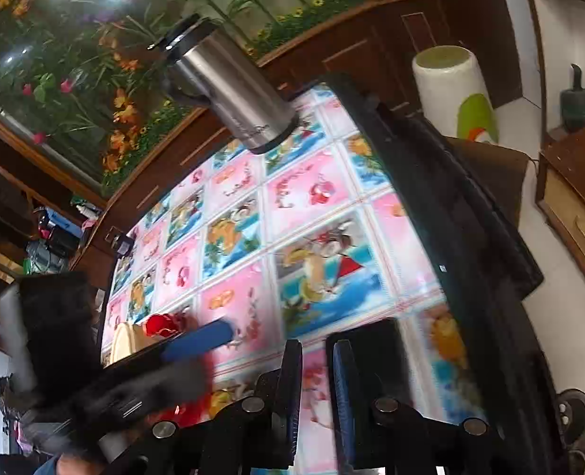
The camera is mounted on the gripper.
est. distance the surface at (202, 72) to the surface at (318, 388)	19.5 inches
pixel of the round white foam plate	no round white foam plate in this image
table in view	yes
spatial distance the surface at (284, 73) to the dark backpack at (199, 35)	dark backpack not visible
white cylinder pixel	(453, 88)
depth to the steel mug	18.1 inches
